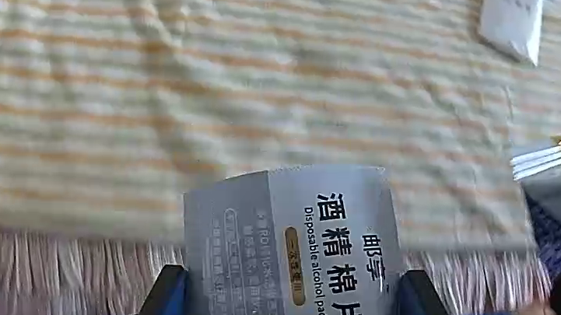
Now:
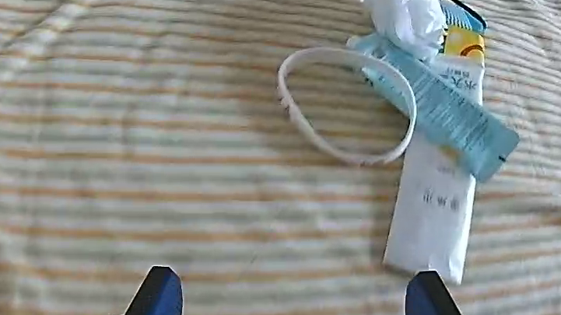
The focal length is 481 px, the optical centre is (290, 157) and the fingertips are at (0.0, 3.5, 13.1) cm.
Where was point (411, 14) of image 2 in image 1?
out of view
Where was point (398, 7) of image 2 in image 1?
out of view
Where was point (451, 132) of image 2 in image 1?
out of view
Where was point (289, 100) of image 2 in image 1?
out of view
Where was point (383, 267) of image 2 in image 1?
[477, 39]
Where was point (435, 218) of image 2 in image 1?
[514, 14]
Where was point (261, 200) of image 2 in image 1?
out of view
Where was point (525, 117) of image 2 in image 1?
out of view
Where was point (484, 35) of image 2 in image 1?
out of view
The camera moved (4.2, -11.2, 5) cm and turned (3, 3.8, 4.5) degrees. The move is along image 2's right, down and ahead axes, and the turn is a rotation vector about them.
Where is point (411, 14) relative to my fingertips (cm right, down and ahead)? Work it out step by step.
Match in image 1: out of view, so can't triangulate
Estimated depth: about 24.1 cm
Right of the camera: about 6.4 cm
Down from the camera: about -7.5 cm
Offset = (right, down, depth) - fingertips = (6.4, -7.5, 24.1) - (0.0, 3.5, 13.1) = (6.4, -11.0, 11.0) cm
Is that point where the fingertips would close? no
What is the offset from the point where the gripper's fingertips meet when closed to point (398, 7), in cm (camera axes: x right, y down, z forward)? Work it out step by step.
Match in image 1: out of view, so can't triangulate
Estimated depth: about 24.0 cm
Right of the camera: about 5.7 cm
Down from the camera: about -7.9 cm
Offset = (right, down, depth) - fingertips = (5.7, -7.9, 24.0) - (0.0, 3.5, 13.1) = (5.7, -11.4, 10.9) cm
Is that point where the fingertips would close? no
